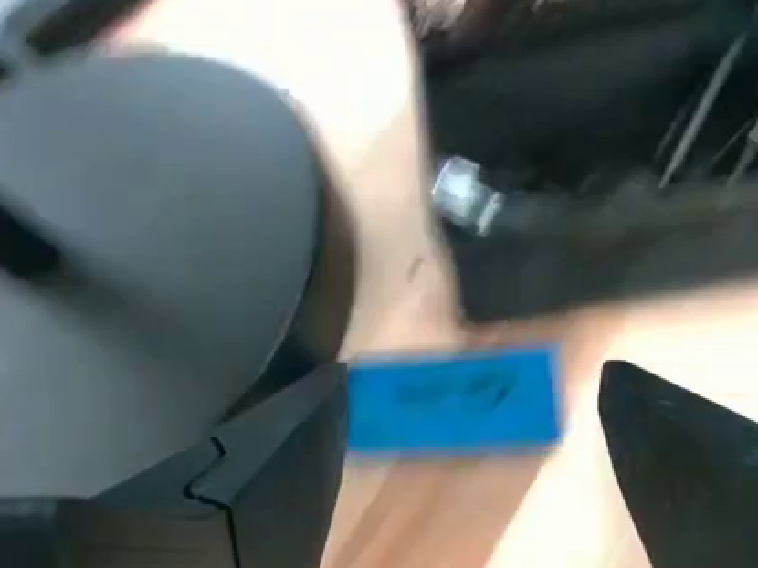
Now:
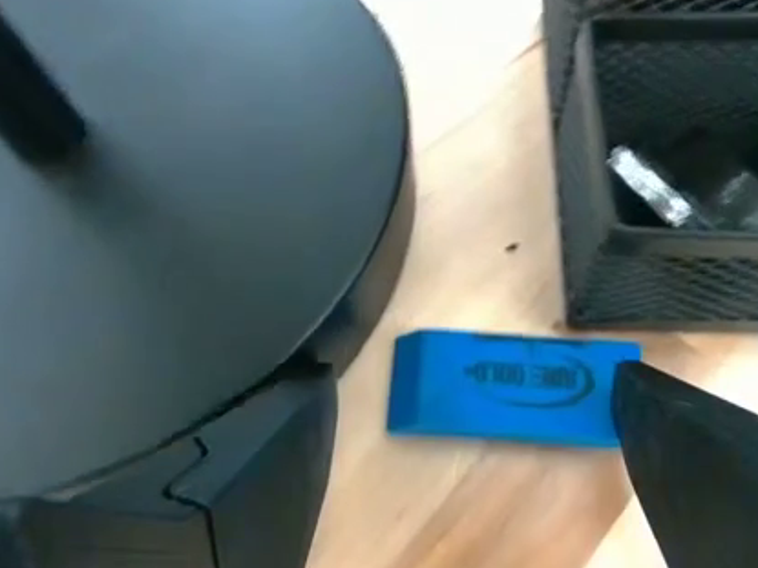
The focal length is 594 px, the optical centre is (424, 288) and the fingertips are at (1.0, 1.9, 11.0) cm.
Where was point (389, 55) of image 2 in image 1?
[299, 126]
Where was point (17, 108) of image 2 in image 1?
out of view
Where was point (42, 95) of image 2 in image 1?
[15, 230]
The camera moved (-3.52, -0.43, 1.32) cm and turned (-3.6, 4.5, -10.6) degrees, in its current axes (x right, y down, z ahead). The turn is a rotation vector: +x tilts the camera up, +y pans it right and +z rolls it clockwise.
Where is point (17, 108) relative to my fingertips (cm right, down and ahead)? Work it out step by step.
Match in image 1: out of view, so can't triangulate
Estimated depth ~ 10.5 cm
Right of the camera = (x - centre x) * depth / focal length = (17 - 424) * 10.5 / 594 = -7.2 cm
Down from the camera = (y - centre y) * depth / focal length = (108 - 288) * 10.5 / 594 = -3.2 cm
Offset = (right, down, depth) - fingertips = (-7.2, -3.2, 10.5) - (1.0, 1.9, 11.0) = (-8.2, -5.1, -0.5) cm
Between the fingers? no
